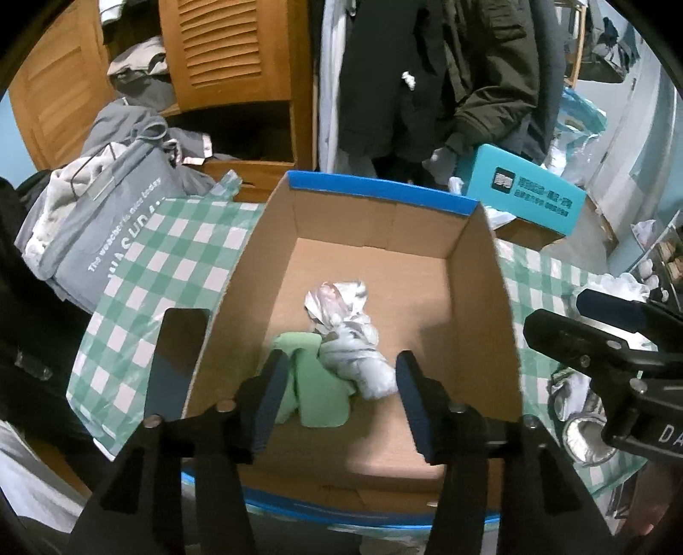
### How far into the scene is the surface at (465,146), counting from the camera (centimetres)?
~43.1 cm

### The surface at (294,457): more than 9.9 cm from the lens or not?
yep

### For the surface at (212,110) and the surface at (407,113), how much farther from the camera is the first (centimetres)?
~23.7 cm

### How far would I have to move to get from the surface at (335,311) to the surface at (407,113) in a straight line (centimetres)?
~46.8 cm

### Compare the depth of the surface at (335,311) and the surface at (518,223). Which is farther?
the surface at (518,223)

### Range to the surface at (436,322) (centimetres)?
~29.5 cm

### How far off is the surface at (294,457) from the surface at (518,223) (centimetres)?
~64.1 cm

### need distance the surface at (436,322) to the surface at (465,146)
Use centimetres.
~38.2 cm

